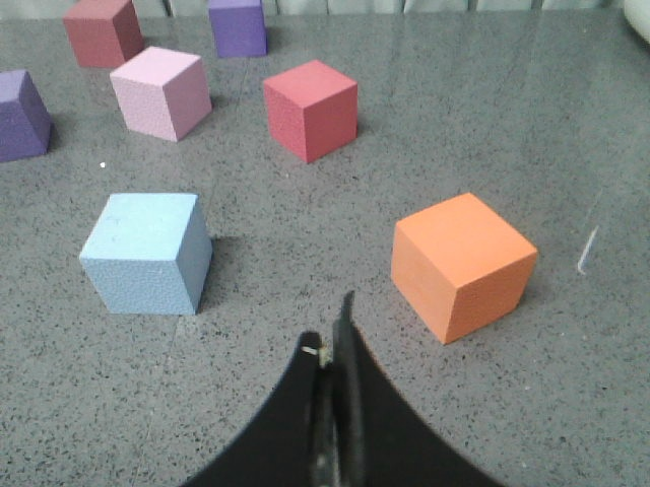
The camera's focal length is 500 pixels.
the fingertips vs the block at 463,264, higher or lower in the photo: lower
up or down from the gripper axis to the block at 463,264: down
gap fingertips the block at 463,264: 19cm
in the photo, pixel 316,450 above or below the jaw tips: below
